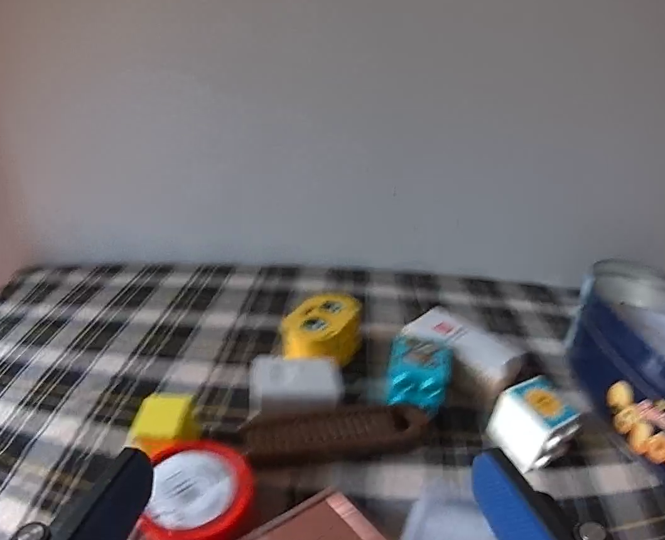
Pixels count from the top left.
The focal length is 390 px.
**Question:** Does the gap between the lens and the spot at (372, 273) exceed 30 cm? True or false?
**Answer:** true

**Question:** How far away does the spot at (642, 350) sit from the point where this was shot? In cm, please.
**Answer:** 18.0

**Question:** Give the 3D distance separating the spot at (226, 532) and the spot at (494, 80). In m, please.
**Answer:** 0.420

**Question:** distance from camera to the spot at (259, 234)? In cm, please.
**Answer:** 40.9

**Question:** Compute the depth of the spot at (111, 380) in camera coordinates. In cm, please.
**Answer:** 23.2

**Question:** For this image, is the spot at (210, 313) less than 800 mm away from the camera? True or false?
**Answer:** true

